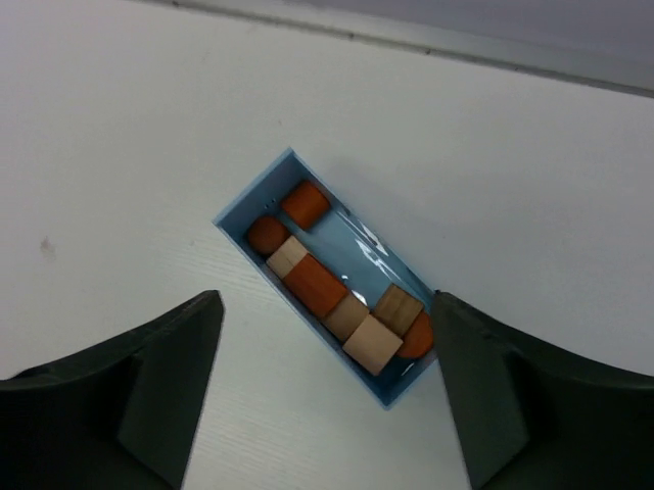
(1) which is deeper the surface at [627, 104] or the surface at [180, 454]
A) the surface at [180, 454]
B) the surface at [627, 104]
Solution: B
(2) How far from the camera would you say the surface at [618, 236] is?
A) 31 cm
B) 15 cm
Solution: A
(3) i need the depth for the surface at [117, 332]
A) 58 cm
B) 35 cm
Solution: B
(4) Which of these is closer to the viewer: the surface at [136, 180] or the surface at [453, 277]?
A) the surface at [136, 180]
B) the surface at [453, 277]
Solution: B
(5) In this picture, how far from the camera is the surface at [68, 326]?
A) 36 cm
B) 160 cm
C) 76 cm
Solution: A
(6) What is the direct line distance between the surface at [68, 326] and the surface at [180, 454]?
A) 31 cm
B) 62 cm
C) 16 cm
D) 123 cm
Solution: A
(7) Judging from the image, how far is the surface at [117, 332] from the surface at [618, 236]?
A) 27 cm
B) 17 cm
C) 11 cm
D) 43 cm
Solution: D
